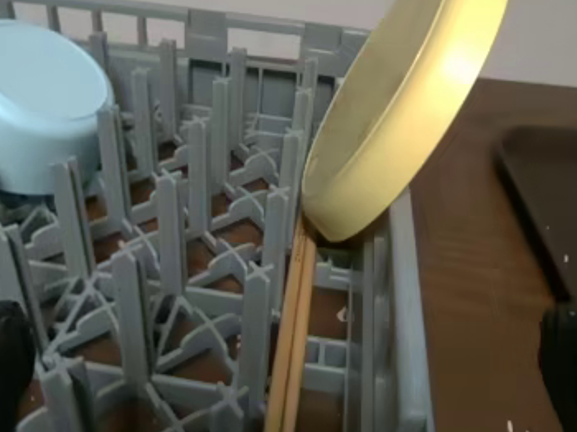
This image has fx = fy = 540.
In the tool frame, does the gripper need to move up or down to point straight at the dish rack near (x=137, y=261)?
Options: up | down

down

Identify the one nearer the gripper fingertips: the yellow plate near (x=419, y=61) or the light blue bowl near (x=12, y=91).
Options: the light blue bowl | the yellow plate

the yellow plate

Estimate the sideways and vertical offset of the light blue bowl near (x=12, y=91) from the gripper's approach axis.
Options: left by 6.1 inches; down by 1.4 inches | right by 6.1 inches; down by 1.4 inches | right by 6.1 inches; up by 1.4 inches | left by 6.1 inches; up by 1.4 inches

left by 6.1 inches; down by 1.4 inches

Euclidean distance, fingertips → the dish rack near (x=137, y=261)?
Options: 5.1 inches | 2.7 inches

5.1 inches

